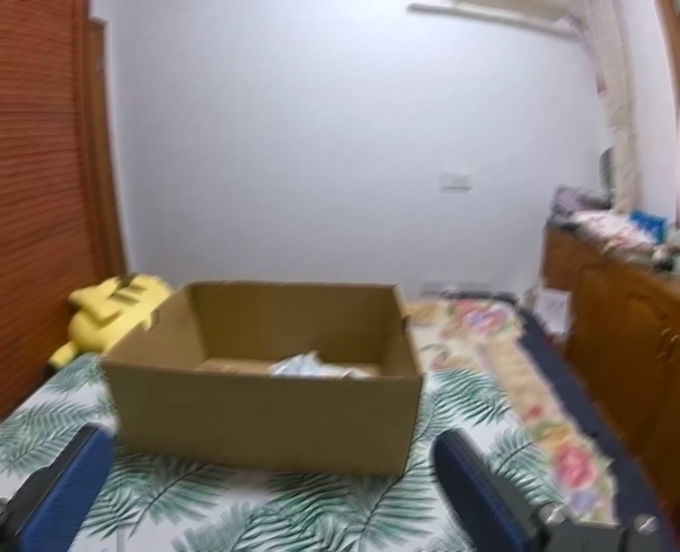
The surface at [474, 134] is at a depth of 1.9 m.
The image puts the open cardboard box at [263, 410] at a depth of 0.3 m.
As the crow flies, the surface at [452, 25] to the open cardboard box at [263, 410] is 2.2 m.
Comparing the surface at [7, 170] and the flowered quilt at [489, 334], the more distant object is the flowered quilt at [489, 334].
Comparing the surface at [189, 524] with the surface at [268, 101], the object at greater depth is the surface at [268, 101].
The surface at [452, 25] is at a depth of 1.8 m.
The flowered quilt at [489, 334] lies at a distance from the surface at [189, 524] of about 1.2 m.
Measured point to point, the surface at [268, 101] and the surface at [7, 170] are 1.5 m apart.
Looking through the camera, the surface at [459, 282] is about 2.2 m away.
